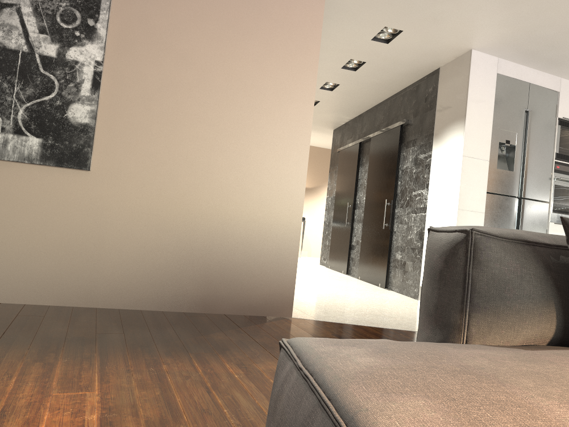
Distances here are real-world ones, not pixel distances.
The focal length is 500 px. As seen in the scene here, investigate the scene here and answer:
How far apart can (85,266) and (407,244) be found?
3456mm

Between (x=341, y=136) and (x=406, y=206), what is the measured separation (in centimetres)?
322

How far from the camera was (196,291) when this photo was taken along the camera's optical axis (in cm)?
343

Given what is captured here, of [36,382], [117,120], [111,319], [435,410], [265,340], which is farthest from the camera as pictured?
[117,120]

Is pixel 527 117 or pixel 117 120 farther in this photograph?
pixel 527 117

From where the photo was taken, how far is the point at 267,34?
352 cm

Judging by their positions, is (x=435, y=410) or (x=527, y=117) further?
(x=527, y=117)

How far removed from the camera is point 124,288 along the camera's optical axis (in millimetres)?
3351

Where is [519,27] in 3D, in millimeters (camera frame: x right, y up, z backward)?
(1973, 1568, -4008)

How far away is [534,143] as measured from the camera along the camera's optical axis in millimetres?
4873

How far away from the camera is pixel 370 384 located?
2.54ft

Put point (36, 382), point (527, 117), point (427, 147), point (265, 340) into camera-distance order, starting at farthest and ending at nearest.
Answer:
point (427, 147), point (527, 117), point (265, 340), point (36, 382)

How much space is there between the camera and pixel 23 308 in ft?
10.2

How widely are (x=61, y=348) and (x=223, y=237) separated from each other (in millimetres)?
1340

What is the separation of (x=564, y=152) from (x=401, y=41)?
2.15 m

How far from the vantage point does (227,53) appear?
347 cm

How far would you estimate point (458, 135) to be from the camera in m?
4.68

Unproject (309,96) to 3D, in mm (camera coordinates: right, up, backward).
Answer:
(181, 839, -3576)

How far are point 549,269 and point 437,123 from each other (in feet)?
13.6

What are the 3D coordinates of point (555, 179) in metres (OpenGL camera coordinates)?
(2.85, 0.35, -4.98)

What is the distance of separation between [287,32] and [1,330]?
2.50 metres

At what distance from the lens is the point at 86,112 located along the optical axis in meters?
3.29

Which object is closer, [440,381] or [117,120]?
[440,381]
